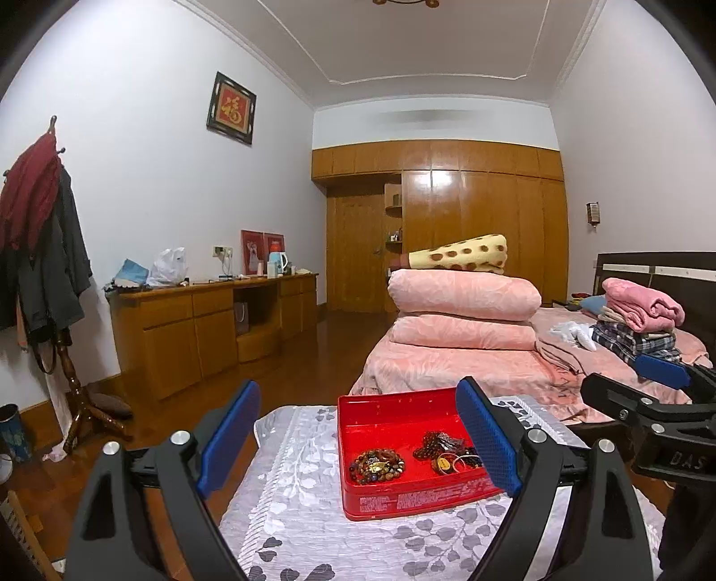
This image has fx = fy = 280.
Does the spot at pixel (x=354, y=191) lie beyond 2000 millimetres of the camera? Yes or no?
Yes.
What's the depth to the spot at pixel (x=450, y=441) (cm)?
38.8
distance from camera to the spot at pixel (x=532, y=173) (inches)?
110.5
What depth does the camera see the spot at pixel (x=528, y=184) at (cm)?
285.4
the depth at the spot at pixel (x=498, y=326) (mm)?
1024
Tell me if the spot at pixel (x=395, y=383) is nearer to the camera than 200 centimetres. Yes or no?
Yes.
